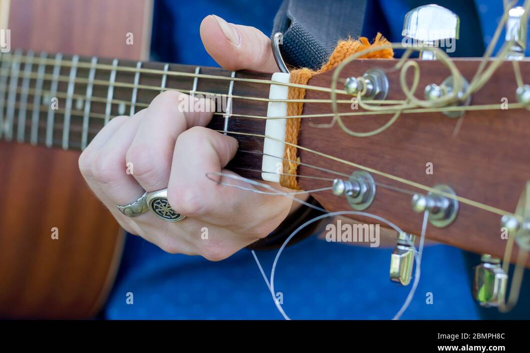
Q: Which of these two is further from the camera: the silver ring at (162, 206), the spot at pixel (501, 153)?
A: silver ring at (162, 206)
Q: Going by depth from the camera, is the spot at pixel (91, 122) the nearer one relative to the spot at pixel (307, 183)? Answer yes or no.
A: No
Q: Quick sanity check: the orange cloth on neck more than 17 cm out from the camera? Answer yes or no.
A: Yes
Q: Based on this photo, what's the distance between the silver ring at (162, 206) and the tuning peg at (430, 28)? In centimeters, please.
A: 13
Q: Quick one: the tuning peg at (430, 28) nearer the lens than the spot at pixel (167, 77)? Answer yes or no.
A: Yes
Q: Could you tell me how far apart the spot at pixel (501, 153) and the orange cloth on neck at (300, 94) really are? In centimeters, please.
A: 8
